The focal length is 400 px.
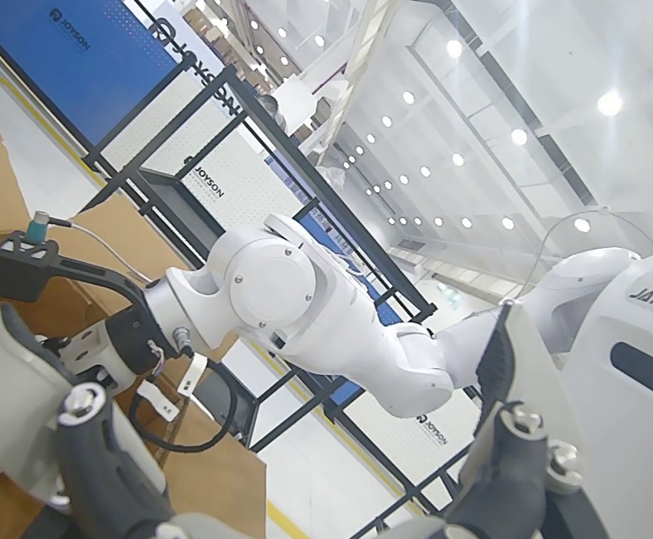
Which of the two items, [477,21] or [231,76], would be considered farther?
[477,21]

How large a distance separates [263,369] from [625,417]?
2.855m

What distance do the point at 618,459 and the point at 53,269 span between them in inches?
17.57

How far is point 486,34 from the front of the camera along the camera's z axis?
5.310 meters

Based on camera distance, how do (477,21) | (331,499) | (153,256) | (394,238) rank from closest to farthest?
1. (153,256)
2. (331,499)
3. (477,21)
4. (394,238)

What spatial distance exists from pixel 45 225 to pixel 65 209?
7.218 feet

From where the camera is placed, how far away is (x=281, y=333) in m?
0.348

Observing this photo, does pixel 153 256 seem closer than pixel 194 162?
Yes

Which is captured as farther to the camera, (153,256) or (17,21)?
(17,21)

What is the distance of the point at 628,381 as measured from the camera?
1.070 ft

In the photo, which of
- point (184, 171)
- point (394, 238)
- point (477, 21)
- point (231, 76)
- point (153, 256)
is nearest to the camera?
point (153, 256)

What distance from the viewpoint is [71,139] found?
2909 millimetres

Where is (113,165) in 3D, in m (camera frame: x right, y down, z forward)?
(-1.620, -0.796, 2.971)

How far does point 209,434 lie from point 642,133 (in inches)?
232.19

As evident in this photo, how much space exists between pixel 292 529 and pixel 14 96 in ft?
10.719

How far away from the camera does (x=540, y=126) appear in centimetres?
566.3

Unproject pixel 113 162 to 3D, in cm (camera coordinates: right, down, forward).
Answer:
(-161.8, -81.4, 296.8)

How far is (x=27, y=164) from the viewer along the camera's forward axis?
2.098 m

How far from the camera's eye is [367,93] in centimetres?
677.7

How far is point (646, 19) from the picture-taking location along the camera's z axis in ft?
13.077

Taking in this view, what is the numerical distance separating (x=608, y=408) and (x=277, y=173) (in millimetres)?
2843

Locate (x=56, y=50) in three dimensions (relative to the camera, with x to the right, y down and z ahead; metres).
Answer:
(-1.918, -1.562, 2.728)

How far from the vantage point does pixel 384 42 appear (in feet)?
21.189
